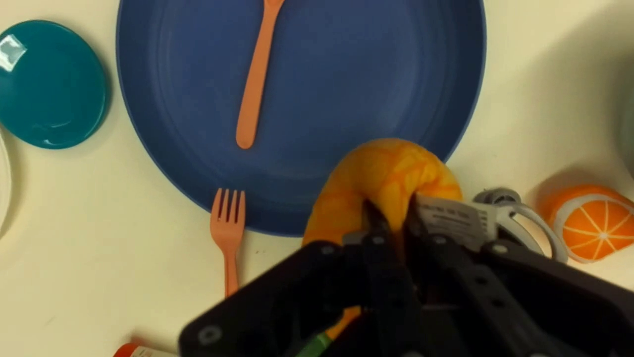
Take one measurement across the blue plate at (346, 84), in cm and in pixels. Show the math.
Physical size ≈ 23.7 cm
Edge pixels: (130, 118), (470, 118)
Size in the image = 470 − 130 = 340 px
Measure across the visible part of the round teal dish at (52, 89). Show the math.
Physical size ≈ 9.8 cm
Edge pixels: (55, 23), (55, 149)
Size in the image = 149 − 23 = 126 px
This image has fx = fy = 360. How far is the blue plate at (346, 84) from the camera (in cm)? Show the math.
Distance from the camera = focal length × physical size ÷ size in the image = 360 × 23.7 ÷ 340 = 25.1 cm
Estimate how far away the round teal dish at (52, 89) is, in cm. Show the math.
Distance from the camera = focal length × physical size ÷ size in the image = 360 × 9.8 ÷ 126 = 28.0 cm
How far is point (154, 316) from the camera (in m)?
0.322
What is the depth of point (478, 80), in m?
0.237
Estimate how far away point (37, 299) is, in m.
0.329
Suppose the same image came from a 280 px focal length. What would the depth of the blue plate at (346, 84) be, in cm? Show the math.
Distance from the camera = focal length × physical size ÷ size in the image = 280 × 23.7 ÷ 340 = 19.5 cm
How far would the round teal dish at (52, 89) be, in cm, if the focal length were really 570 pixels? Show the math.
Distance from the camera = focal length × physical size ÷ size in the image = 570 × 9.8 ÷ 126 = 44.3 cm
